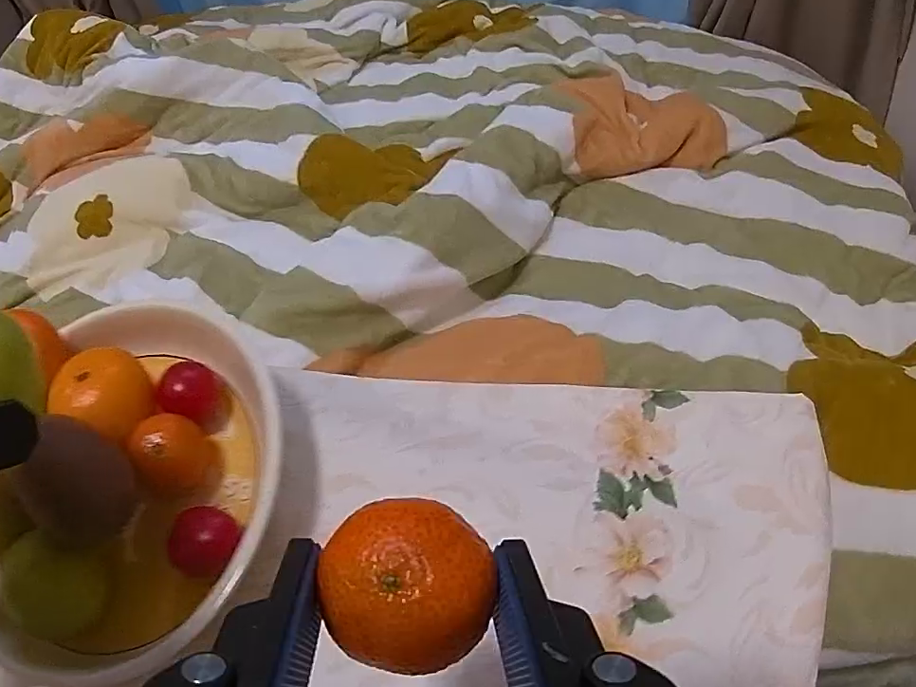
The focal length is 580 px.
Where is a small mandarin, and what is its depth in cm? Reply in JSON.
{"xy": [407, 584], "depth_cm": 10.1}
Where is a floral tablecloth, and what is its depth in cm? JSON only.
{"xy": [687, 523], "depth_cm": 22.3}
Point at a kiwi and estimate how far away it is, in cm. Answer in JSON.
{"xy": [76, 479], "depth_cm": 19.9}
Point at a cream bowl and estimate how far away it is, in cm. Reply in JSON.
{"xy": [265, 428], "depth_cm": 24.2}
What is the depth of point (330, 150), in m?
0.617
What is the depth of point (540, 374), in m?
0.430
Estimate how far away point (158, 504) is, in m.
0.255
